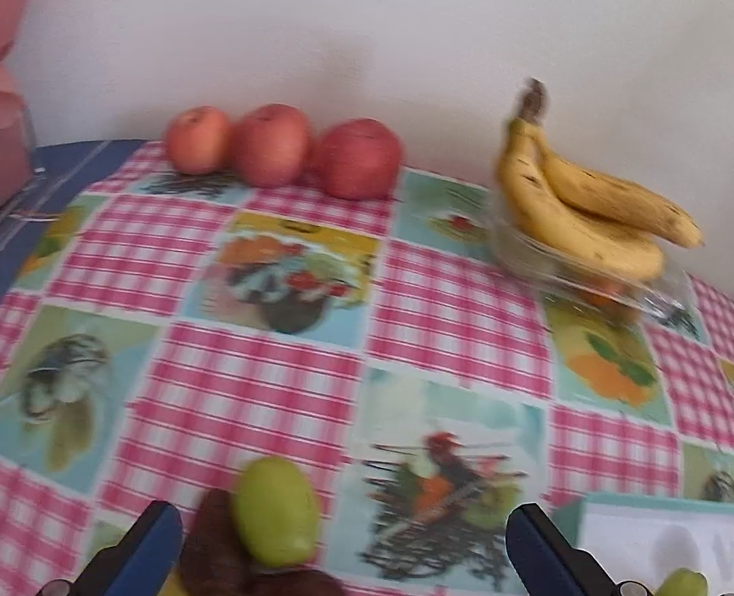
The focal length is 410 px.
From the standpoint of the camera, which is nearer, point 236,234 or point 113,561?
point 113,561

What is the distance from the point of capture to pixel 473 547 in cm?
17.2

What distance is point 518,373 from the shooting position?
0.788 feet

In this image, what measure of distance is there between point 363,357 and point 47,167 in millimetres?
455

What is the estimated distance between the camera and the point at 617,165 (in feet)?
1.157

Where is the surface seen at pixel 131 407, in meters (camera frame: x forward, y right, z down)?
(0.194, -0.131, 0.056)

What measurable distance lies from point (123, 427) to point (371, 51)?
1.194ft

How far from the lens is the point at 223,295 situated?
0.248 metres

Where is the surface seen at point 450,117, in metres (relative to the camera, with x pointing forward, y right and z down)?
(0.368, 0.082, -0.180)

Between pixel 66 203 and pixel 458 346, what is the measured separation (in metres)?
0.383

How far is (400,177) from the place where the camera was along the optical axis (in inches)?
15.37

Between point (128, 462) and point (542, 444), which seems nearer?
point (128, 462)

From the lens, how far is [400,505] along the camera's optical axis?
7.19 inches

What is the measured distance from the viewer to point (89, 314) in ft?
0.752

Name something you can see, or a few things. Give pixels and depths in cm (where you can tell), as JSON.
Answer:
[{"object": "green oval fruit", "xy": [275, 512], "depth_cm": 14.4}, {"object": "checked cloth", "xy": [267, 331], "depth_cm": 23.6}, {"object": "clear plastic box", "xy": [593, 281]}]

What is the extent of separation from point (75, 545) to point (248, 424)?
117 millimetres

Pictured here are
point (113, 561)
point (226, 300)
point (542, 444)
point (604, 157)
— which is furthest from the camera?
point (604, 157)

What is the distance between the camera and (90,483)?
0.529ft
